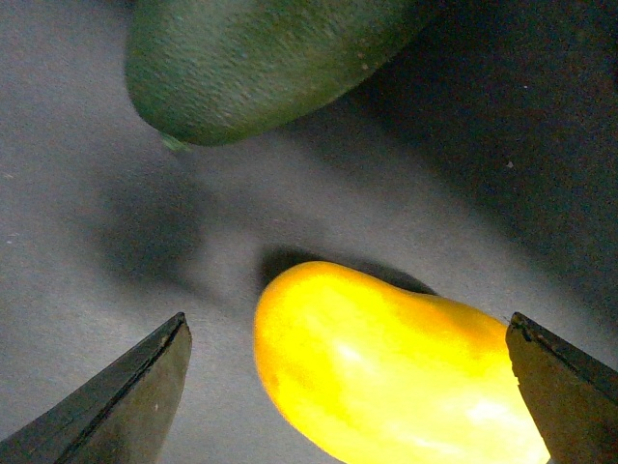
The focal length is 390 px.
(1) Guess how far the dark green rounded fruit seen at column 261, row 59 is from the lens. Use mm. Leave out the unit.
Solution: 78
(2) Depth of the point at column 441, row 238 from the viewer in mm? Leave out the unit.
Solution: 150
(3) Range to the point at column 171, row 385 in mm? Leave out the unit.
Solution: 88
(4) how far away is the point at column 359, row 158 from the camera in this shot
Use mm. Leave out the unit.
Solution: 135
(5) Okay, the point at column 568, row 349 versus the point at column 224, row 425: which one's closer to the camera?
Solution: point at column 568, row 349
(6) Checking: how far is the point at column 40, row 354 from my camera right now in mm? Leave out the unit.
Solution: 127
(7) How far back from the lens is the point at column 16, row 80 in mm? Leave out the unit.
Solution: 108
